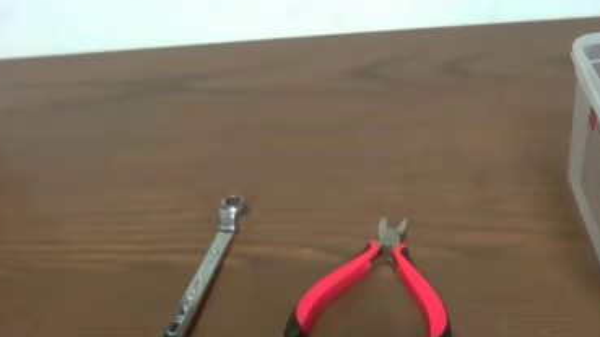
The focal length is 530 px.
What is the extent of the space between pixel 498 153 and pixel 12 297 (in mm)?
346

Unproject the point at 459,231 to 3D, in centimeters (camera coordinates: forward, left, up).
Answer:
(33.1, -10.3, -4.1)

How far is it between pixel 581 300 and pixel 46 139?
0.463 meters

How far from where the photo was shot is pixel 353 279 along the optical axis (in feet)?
1.004

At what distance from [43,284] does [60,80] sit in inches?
12.62

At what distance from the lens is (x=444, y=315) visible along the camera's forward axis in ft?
0.872

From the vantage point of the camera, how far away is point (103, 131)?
507 mm

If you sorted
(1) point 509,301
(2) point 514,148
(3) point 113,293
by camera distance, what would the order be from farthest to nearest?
(2) point 514,148, (3) point 113,293, (1) point 509,301

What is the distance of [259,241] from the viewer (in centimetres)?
35.4

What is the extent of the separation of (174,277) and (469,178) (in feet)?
0.696

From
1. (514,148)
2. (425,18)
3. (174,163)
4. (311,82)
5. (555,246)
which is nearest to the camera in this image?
(555,246)

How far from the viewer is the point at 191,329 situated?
30.5 centimetres

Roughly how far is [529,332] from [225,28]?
48.1 cm

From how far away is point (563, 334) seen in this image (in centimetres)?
25.9

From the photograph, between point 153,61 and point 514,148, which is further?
point 153,61

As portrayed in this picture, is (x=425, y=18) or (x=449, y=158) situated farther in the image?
(x=425, y=18)

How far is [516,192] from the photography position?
0.352 meters

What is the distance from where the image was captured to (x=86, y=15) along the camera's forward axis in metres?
0.634

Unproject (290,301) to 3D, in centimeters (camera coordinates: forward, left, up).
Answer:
(30.9, 0.5, -7.8)

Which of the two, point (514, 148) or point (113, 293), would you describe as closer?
point (113, 293)

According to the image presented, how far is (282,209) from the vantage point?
379mm

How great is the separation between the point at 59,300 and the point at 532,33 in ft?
1.646

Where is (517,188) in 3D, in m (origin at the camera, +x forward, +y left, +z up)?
(0.356, -0.154, -0.014)
